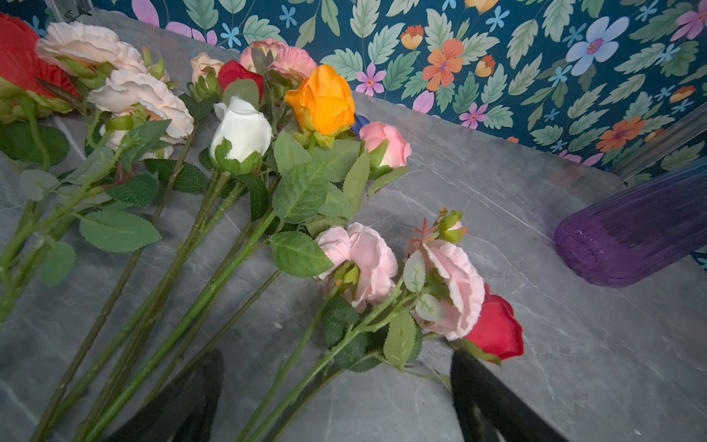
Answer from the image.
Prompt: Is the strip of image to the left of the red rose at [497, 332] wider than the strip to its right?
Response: Yes

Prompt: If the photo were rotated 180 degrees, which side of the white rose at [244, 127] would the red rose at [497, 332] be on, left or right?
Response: Left

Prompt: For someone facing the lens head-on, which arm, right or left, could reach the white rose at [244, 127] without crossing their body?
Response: Right

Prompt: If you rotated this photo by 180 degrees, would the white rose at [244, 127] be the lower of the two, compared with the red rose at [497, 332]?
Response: Yes

